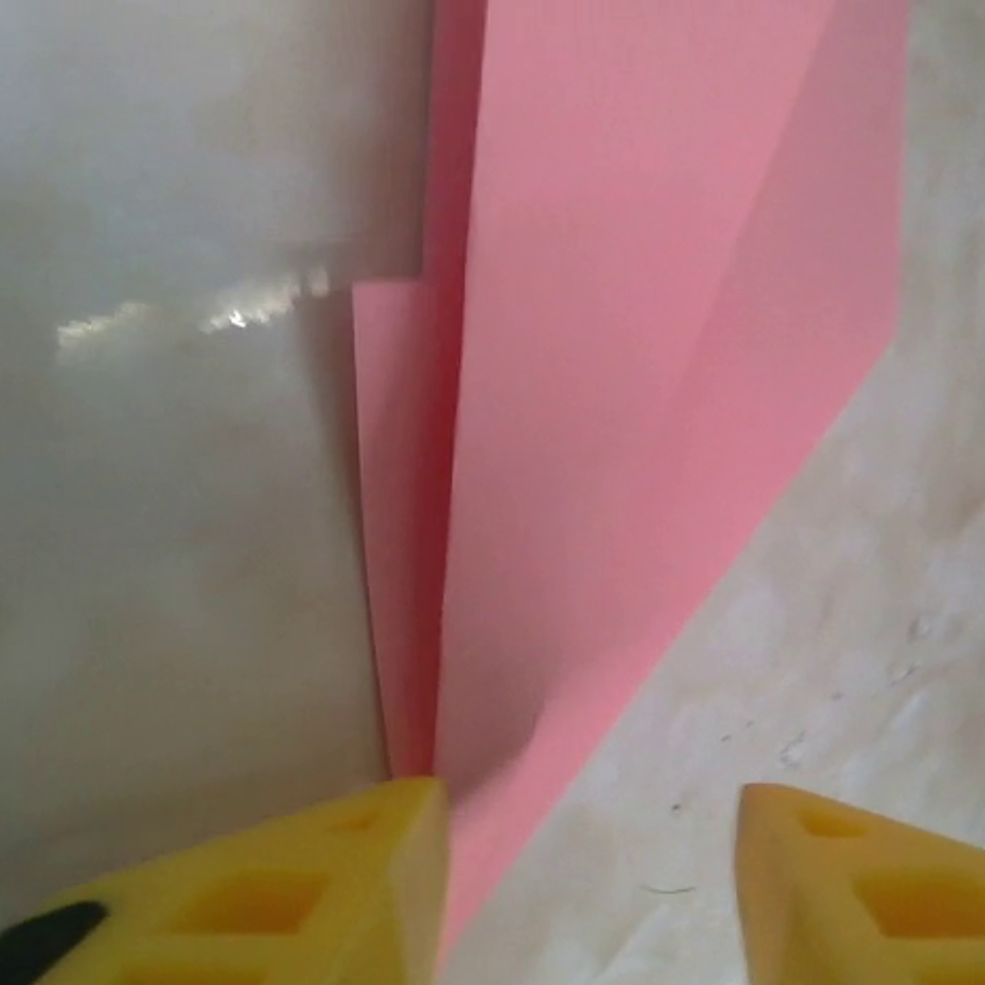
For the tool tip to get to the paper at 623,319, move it 0.1 inches right, 1.8 inches up and 1.9 inches forward.
